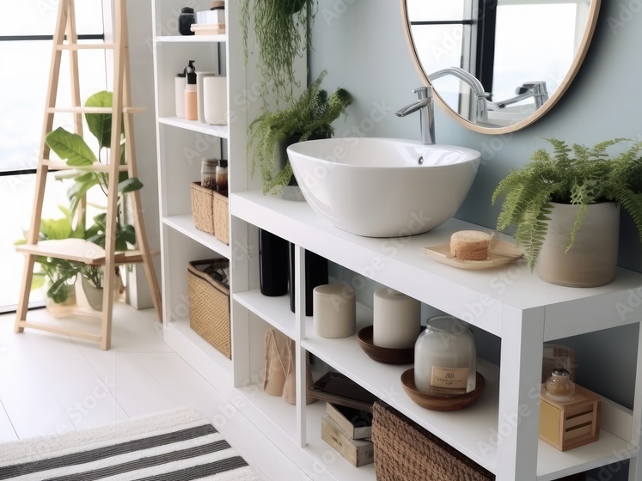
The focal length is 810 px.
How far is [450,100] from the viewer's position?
88.6 inches

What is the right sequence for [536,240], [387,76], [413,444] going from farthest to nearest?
[387,76] > [413,444] > [536,240]

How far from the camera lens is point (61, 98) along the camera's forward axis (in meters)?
4.10

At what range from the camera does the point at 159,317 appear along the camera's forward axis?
3957 mm

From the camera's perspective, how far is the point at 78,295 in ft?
13.5

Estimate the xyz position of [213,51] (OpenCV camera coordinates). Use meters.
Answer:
(-0.47, -0.84, 3.53)

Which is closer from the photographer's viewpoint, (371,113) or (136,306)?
(371,113)

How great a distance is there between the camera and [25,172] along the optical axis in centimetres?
402

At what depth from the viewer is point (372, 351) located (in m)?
2.28

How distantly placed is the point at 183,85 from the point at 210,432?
1.44 m

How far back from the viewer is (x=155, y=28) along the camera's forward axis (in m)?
3.34

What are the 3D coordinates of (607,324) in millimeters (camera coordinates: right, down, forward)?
(592, 173, 1697)

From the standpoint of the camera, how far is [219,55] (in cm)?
355

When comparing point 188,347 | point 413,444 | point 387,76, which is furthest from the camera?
point 188,347

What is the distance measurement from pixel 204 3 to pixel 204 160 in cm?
76

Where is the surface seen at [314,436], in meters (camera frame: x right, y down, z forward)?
(-0.02, 0.65, 2.66)

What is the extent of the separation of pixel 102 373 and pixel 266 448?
38.6 inches

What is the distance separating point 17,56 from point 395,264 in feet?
9.24

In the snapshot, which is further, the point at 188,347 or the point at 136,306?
the point at 136,306

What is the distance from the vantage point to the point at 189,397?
312 centimetres

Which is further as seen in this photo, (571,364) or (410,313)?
(410,313)

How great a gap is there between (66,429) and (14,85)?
1.94 meters

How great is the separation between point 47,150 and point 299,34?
1.48 meters
